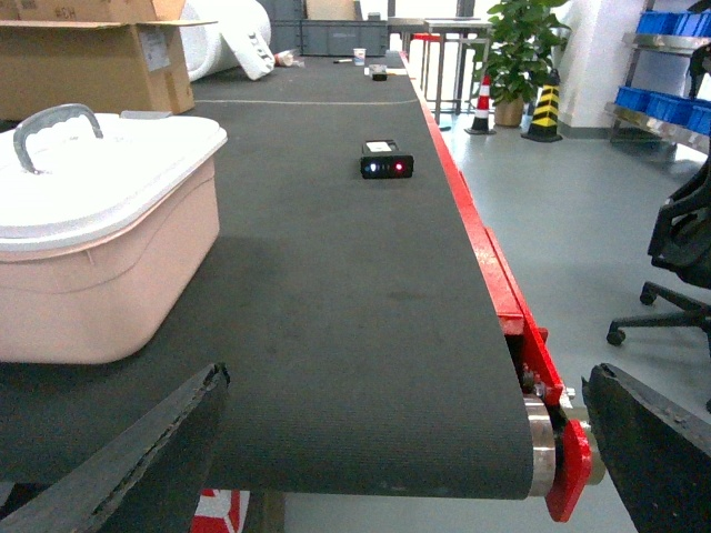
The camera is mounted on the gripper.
Give me the depth of the box at (101, 289). Use a full sentence. Answer: The box at (101, 289) lies at roughly 34.8 centimetres from the camera.
Range to the office chair at (678, 268)? Use a full sentence. Answer: The office chair at (678, 268) is at a depth of 145.9 centimetres.
What distance separates the red rail at (500, 289) from the camera? Use a full sentence. Answer: The photo places the red rail at (500, 289) at a depth of 52.9 centimetres.
How far is the box at (101, 289) to point (430, 149)? Use a full sentence. Answer: The actual distance between the box at (101, 289) and point (430, 149) is close to 83.3 centimetres.
Camera-wise, point (169, 435) or point (321, 264), which is closer? Use a full sentence. Answer: Between point (169, 435) and point (321, 264), the one that comes first in depth is point (169, 435).
